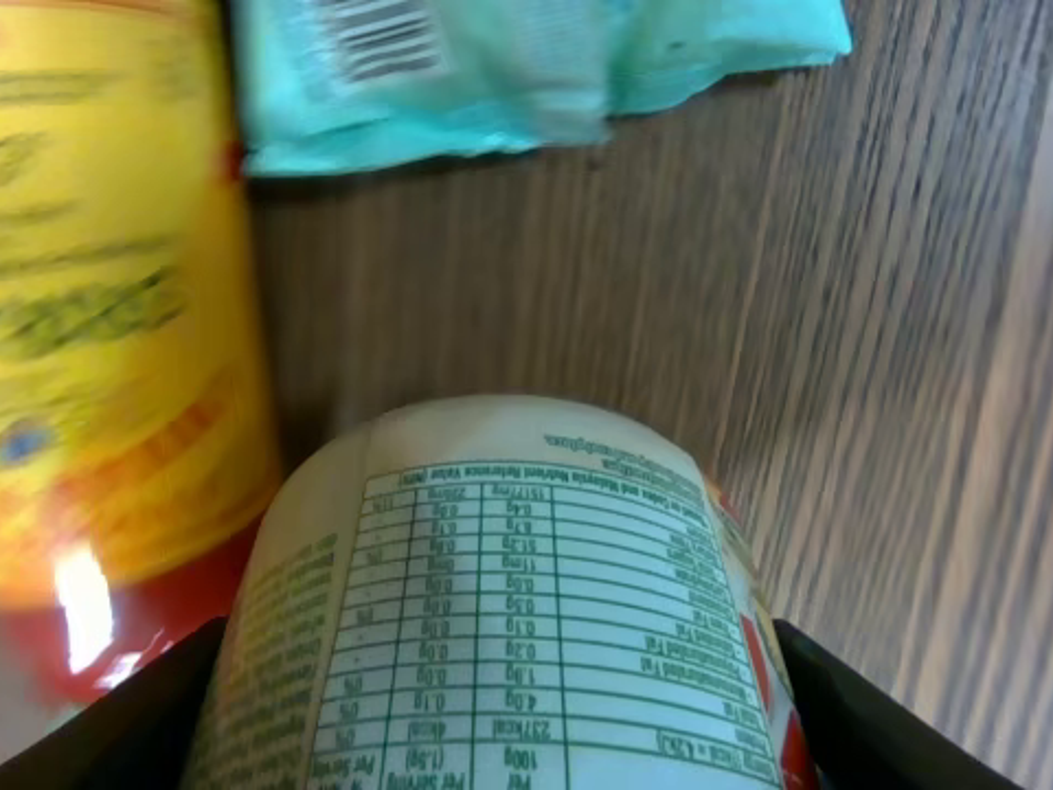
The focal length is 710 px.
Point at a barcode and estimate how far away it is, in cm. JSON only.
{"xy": [382, 31], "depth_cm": 9.8}
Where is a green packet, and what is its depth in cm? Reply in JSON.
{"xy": [387, 84], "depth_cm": 10.1}
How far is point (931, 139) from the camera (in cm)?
10.6
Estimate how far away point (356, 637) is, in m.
0.062
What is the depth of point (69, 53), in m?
0.082
